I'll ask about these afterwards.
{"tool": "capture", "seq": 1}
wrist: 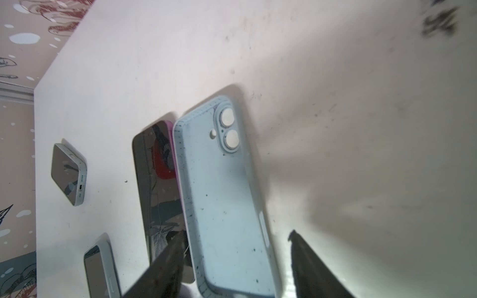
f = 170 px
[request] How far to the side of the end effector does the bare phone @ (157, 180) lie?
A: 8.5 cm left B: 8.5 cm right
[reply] A
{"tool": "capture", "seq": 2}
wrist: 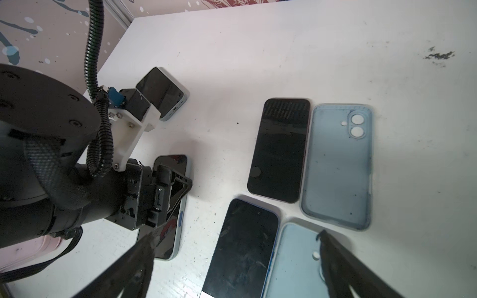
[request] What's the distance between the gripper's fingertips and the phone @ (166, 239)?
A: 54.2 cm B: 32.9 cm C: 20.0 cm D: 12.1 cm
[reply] C
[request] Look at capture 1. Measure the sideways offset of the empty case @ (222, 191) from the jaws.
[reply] 1.3 cm left
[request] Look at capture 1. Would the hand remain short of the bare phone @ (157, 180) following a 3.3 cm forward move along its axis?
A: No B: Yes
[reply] B
